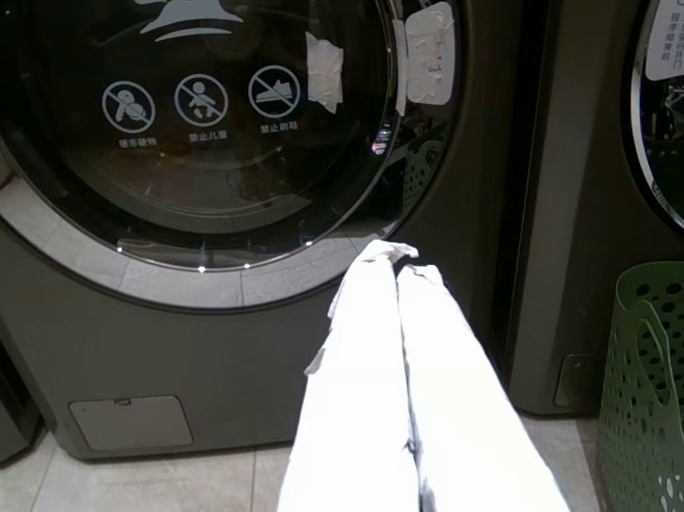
Prompt: I'd like to know the width of the paper label seen at (432, 38).
[1] 2.3cm
[2] 4.9cm
[3] 10.3cm
[4] 21.6cm
Response: 2

Prompt: Estimate the physical length of the paper label seen at (432, 38) from the picture.
[1] 18.7cm
[2] 4.6cm
[3] 9.3cm
Response: 3

